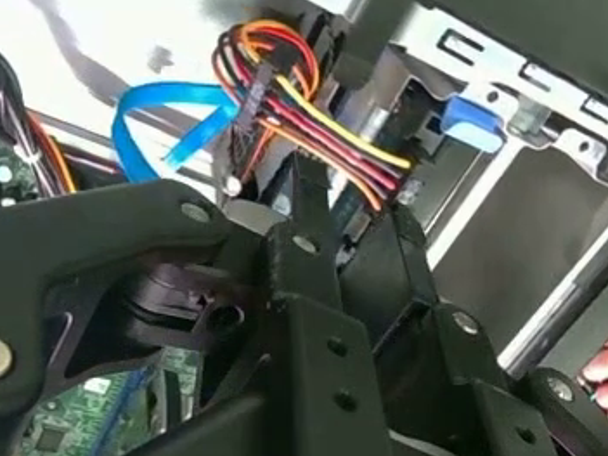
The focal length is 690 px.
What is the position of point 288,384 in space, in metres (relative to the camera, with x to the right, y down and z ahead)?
(-0.002, 0.019, 0.081)

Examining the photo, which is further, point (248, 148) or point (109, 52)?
point (109, 52)

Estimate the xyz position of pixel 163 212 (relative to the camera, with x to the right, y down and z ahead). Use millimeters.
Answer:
(-22, -2, 106)

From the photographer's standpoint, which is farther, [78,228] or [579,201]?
[579,201]

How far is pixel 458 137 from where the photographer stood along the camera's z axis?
0.192 metres

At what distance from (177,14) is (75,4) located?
1.78 inches

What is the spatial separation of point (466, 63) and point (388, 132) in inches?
1.46

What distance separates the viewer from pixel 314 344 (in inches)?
3.45

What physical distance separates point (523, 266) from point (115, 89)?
0.671 feet

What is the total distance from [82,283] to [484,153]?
0.146 m

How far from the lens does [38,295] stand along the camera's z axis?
7.7 centimetres

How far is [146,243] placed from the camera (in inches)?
3.81

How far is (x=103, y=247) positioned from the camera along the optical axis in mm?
91

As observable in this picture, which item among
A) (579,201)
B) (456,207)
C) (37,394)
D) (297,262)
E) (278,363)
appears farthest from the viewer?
(579,201)

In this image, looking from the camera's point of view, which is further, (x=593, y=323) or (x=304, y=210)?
(x=593, y=323)

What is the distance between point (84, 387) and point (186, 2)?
0.756 ft

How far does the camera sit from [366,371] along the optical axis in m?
0.088

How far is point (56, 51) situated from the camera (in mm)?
318

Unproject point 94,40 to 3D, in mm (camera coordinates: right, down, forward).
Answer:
(-97, -86, 318)

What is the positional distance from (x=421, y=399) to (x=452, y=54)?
0.308 ft

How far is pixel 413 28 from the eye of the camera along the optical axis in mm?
165

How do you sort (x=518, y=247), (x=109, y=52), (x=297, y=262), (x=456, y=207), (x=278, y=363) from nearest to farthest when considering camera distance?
(x=278, y=363), (x=297, y=262), (x=456, y=207), (x=518, y=247), (x=109, y=52)

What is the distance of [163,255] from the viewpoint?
101 millimetres
